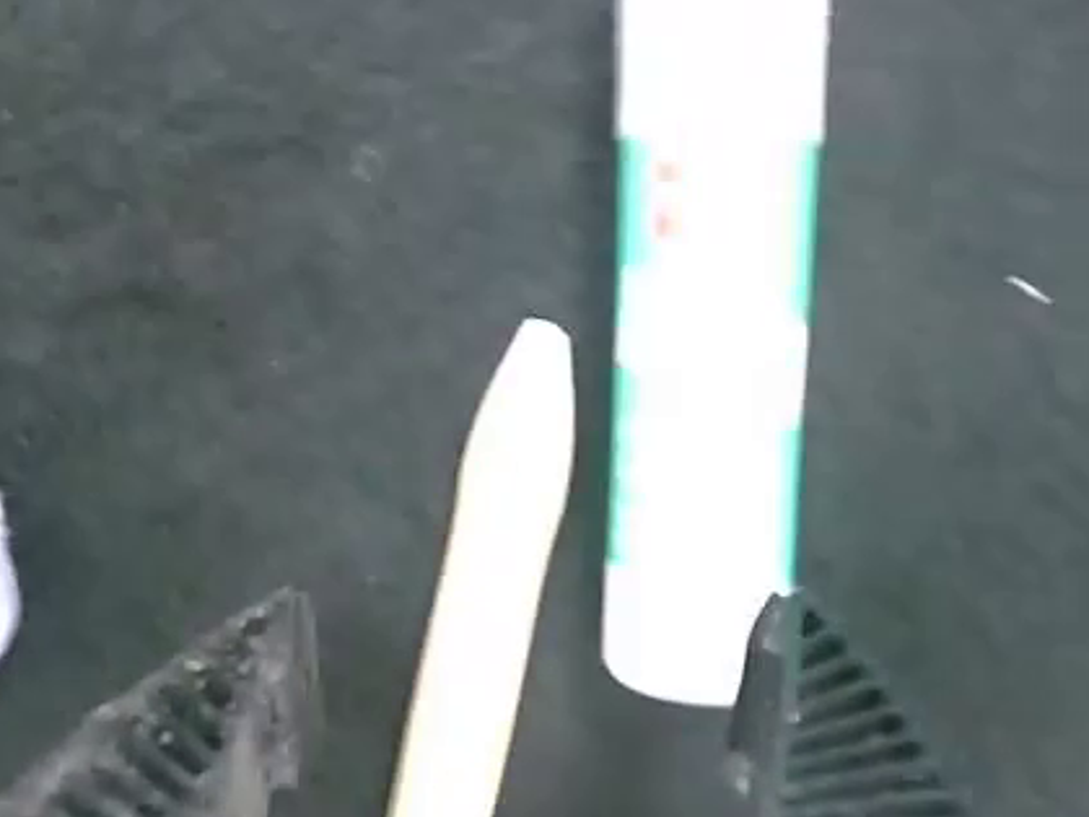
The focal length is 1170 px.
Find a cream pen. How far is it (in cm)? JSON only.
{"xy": [460, 727], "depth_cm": 15.1}
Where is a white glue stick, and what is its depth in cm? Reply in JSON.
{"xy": [714, 286], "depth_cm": 14.9}
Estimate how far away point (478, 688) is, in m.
0.150
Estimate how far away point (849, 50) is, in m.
0.163
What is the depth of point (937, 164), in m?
0.165
